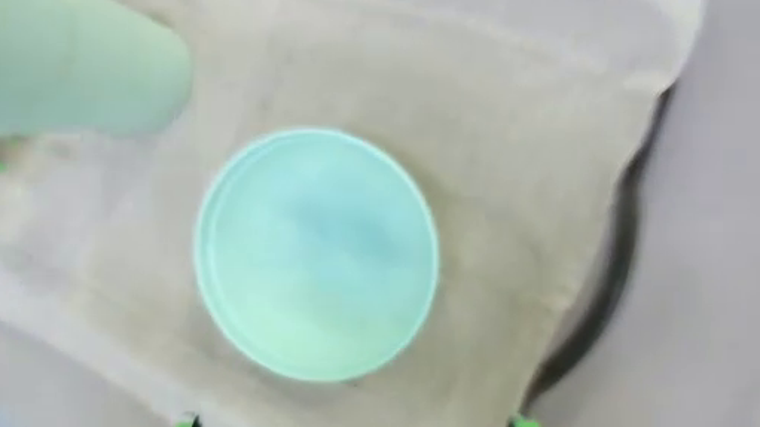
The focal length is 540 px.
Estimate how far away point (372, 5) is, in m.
0.255
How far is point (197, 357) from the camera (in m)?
0.306
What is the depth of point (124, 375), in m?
0.357
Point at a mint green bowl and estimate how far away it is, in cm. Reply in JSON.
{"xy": [317, 237], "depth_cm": 26.8}
